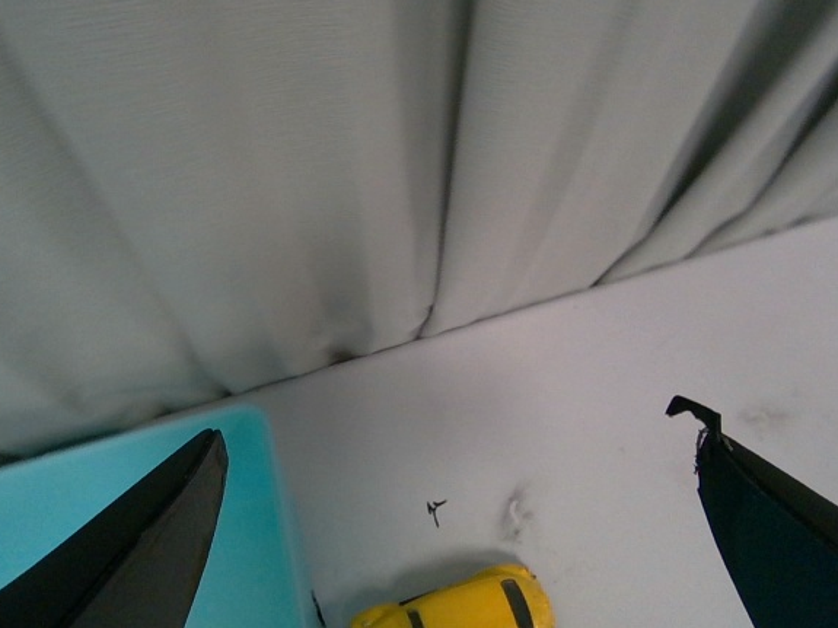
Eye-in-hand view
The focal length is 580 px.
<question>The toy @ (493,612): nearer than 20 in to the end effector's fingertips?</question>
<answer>Yes.</answer>
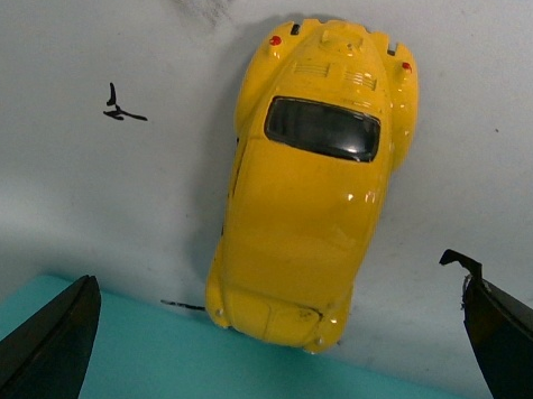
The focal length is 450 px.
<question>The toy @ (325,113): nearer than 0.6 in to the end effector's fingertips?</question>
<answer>No.</answer>
